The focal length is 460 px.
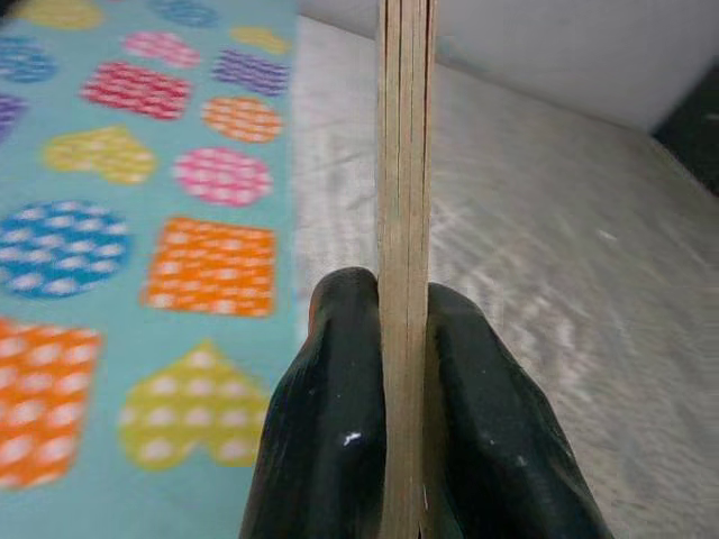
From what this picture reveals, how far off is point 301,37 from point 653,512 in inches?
42.21

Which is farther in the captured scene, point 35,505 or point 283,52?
point 283,52

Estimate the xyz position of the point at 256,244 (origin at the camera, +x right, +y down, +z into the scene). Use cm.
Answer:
(-13.5, -3.0, 56.2)

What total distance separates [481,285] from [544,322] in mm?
104

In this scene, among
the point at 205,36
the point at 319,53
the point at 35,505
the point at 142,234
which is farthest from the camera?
the point at 319,53

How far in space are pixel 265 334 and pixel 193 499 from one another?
0.555ft

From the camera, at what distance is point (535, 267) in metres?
0.746

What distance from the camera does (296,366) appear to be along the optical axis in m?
0.072

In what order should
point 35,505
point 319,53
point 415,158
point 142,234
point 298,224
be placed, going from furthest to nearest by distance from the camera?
point 319,53
point 298,224
point 142,234
point 35,505
point 415,158

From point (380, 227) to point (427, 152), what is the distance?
1.7 centimetres

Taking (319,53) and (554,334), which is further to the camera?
(319,53)

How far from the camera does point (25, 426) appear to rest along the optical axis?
13.77 inches

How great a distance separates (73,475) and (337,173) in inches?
20.79

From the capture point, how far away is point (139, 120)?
644 mm

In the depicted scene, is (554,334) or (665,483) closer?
(665,483)

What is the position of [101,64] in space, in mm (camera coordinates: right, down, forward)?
(-410, -316, 702)

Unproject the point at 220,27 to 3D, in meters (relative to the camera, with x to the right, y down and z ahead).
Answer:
(-0.297, -0.490, 0.924)

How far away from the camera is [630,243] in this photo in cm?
93.1

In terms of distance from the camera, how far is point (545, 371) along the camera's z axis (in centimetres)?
59.3

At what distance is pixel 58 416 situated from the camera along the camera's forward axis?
362mm

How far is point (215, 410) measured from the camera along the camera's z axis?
40.9 cm

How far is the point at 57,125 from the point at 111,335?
33.5 cm

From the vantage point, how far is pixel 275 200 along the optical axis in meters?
0.629
